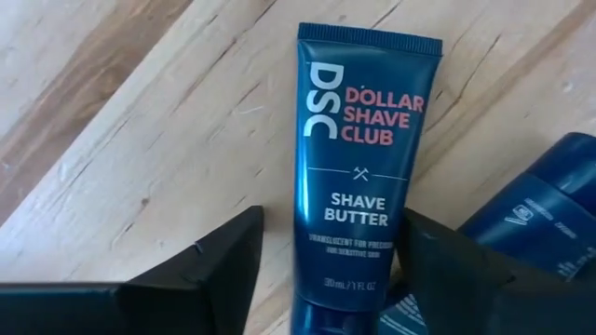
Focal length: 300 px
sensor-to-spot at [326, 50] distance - 79 millimeters.
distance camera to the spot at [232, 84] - 95 millimeters.
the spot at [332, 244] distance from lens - 84 millimeters.
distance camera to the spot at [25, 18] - 88 millimeters.
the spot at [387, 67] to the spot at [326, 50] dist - 17 millimeters.
